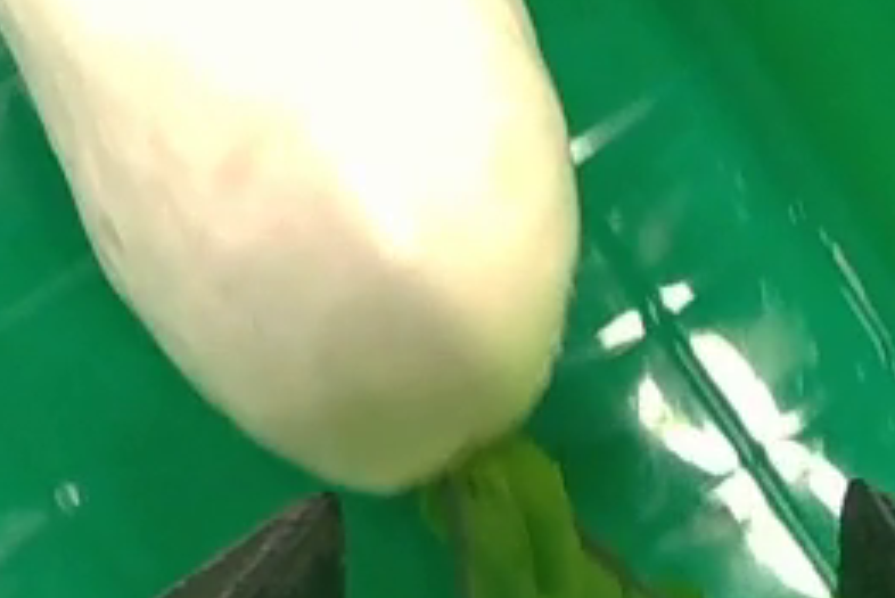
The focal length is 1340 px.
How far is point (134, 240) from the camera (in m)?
0.15
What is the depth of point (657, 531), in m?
0.20
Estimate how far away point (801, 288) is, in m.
0.20
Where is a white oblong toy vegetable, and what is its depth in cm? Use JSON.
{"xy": [210, 46], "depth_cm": 13.9}
